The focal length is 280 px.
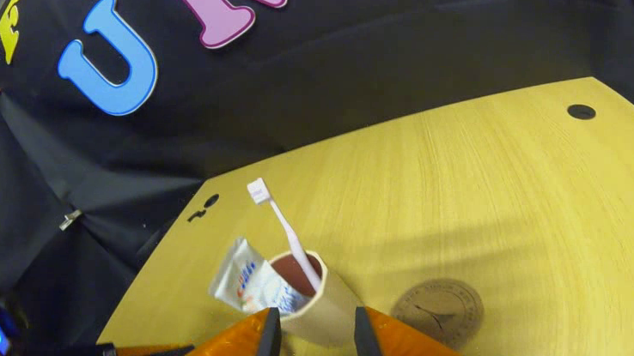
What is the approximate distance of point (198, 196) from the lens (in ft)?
2.573

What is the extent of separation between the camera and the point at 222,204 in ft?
2.119

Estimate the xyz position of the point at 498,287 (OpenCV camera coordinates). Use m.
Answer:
(0.168, 0.110, 0.193)

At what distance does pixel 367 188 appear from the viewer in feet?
1.383

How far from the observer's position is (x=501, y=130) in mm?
357

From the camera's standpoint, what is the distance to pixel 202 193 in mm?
786

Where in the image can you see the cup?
(324, 309)

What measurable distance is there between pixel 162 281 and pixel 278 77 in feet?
1.826

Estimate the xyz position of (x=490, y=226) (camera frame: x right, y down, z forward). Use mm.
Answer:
(188, 57, 252)

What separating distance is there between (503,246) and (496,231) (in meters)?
0.025

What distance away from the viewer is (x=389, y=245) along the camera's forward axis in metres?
0.309

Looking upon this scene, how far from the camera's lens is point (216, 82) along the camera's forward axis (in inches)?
20.17

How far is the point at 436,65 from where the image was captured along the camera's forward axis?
0.426m

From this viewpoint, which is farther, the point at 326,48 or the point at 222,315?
the point at 326,48

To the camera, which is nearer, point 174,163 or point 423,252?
point 423,252

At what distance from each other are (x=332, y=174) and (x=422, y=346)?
0.421 meters

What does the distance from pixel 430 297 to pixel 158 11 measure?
0.664 m

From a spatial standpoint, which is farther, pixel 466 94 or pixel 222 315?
pixel 466 94
